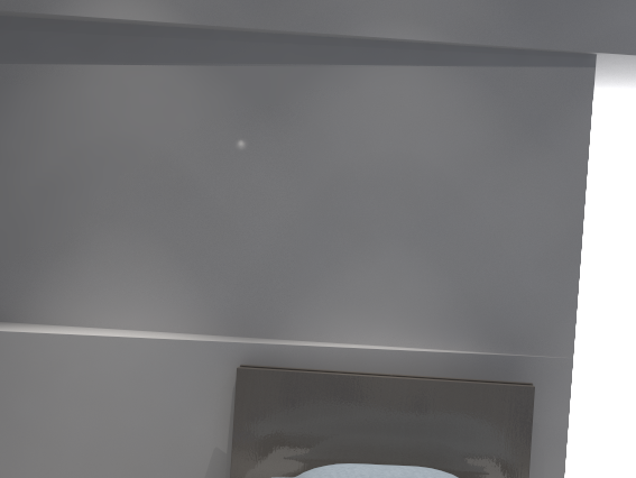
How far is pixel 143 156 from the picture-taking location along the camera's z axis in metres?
3.69

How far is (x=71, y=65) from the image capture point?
371 cm

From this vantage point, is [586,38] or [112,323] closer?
[586,38]

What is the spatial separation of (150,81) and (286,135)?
0.52 meters

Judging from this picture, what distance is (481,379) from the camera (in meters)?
3.44

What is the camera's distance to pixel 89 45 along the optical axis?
3.70 metres

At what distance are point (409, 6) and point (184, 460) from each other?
5.86ft

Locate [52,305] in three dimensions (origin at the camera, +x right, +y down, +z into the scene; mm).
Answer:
(-963, 246, 3739)

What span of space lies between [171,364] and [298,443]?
530mm

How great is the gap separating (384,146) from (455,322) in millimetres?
690

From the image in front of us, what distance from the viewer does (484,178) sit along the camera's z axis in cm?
357

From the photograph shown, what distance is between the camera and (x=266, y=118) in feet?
12.0

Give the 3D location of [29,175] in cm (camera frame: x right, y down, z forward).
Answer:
(-103, -23, 374)

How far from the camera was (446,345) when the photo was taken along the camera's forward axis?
11.8 ft

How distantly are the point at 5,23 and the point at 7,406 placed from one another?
136cm

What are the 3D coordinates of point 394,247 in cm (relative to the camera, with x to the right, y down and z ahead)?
(28, 3, 361)

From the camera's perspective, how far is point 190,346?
3.53 meters

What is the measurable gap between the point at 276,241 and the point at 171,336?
504 mm

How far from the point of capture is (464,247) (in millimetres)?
3581
